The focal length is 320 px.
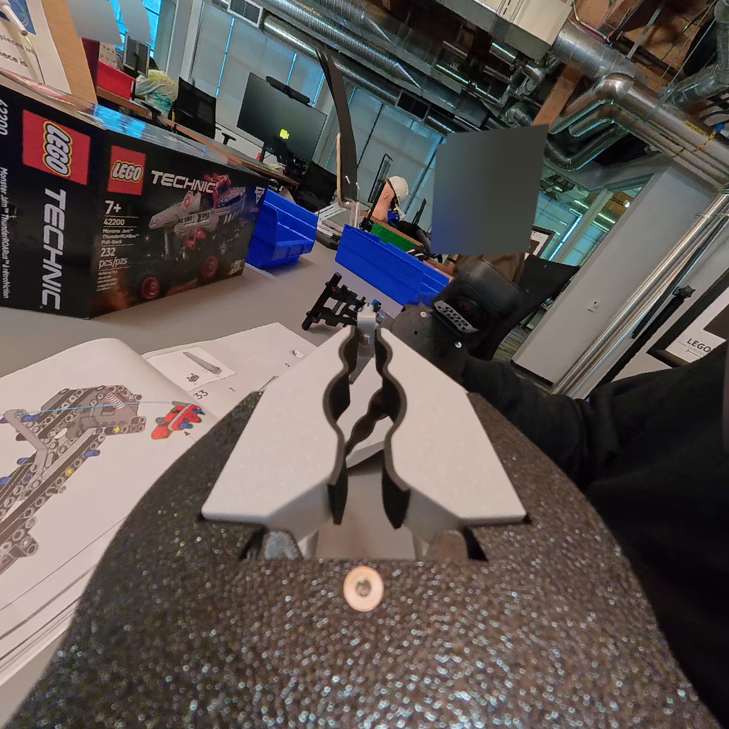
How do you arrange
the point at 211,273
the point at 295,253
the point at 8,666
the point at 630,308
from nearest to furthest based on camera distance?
the point at 8,666, the point at 211,273, the point at 295,253, the point at 630,308

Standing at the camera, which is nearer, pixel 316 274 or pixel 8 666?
pixel 8 666

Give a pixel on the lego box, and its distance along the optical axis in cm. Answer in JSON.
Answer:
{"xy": [104, 221], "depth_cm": 23.6}

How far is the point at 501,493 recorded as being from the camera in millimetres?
68

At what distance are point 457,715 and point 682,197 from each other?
4705 millimetres

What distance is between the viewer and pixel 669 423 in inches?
11.88

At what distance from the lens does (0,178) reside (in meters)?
0.198

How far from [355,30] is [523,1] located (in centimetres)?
325.1

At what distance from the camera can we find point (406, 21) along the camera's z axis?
4468 millimetres

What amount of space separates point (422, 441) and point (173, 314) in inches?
12.96

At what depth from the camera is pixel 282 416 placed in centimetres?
8.8

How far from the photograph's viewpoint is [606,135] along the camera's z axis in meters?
3.609

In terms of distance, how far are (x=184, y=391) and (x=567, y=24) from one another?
415.9 centimetres

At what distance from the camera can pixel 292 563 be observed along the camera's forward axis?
53 mm

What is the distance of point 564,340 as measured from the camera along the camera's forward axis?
3.888 m

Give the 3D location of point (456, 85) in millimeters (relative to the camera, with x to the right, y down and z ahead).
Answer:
(1358, -4101, 4795)

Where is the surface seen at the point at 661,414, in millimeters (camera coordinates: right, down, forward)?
(289, 49, 315)

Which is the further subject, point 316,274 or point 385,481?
point 316,274
